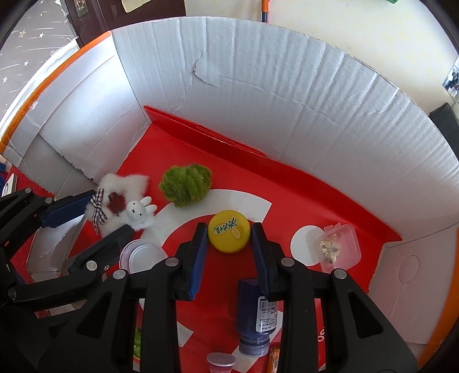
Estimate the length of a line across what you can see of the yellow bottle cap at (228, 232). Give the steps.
Actual size ≈ 2.9 cm
Edges: (228, 210), (228, 253)
Size in the image = 253 - 210 = 43 px
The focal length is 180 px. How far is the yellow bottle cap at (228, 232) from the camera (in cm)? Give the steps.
Depth = focal length × actual size / size in the image = 180 × 2.9 / 43 = 12.1 cm
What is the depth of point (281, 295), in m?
0.06
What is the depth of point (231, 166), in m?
0.16
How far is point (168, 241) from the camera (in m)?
0.13
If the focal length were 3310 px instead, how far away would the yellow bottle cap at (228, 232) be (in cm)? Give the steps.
Depth = focal length × actual size / size in the image = 3310 × 2.9 / 43 = 223.2 cm
